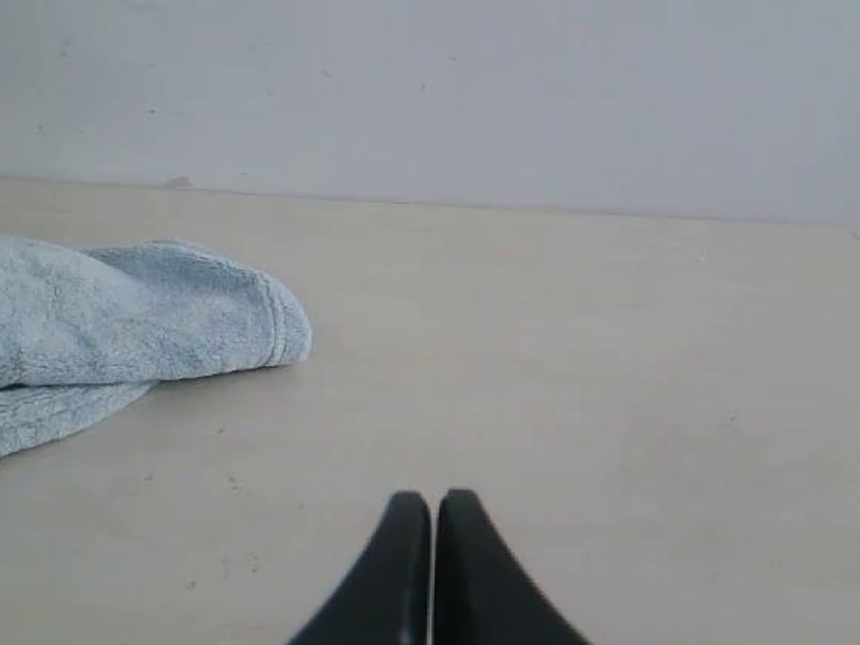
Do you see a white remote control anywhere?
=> No
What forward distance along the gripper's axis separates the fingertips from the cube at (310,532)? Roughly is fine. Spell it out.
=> Not visible
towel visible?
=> Yes
